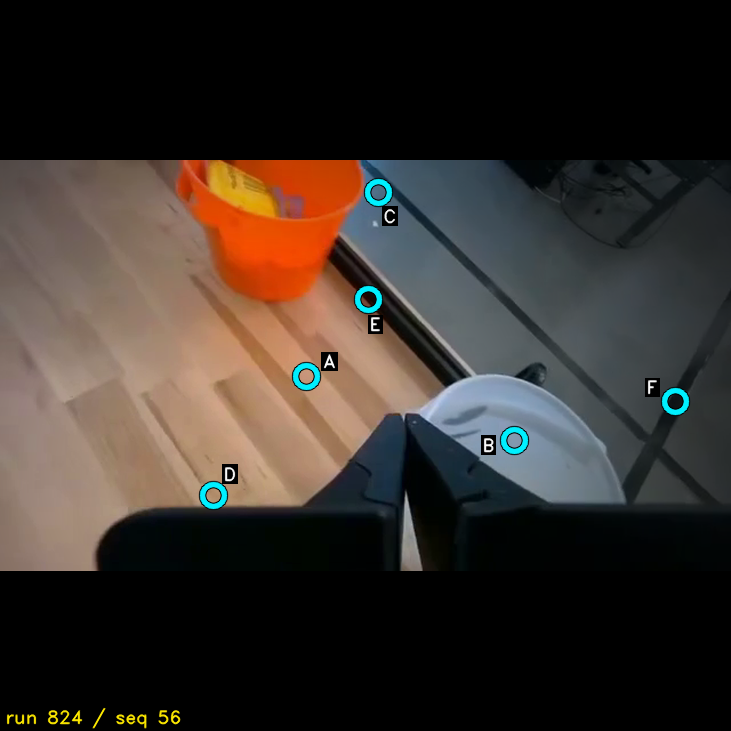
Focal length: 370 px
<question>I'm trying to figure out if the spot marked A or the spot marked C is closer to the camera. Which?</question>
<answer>the spot marked A</answer>
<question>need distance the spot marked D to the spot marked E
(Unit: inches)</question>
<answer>around 9.5 inches</answer>
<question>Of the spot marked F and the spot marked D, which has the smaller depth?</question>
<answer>the spot marked D</answer>
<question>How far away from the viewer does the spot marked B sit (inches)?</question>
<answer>around 11.7 inches</answer>
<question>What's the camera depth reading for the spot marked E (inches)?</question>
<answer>around 15.9 inches</answer>
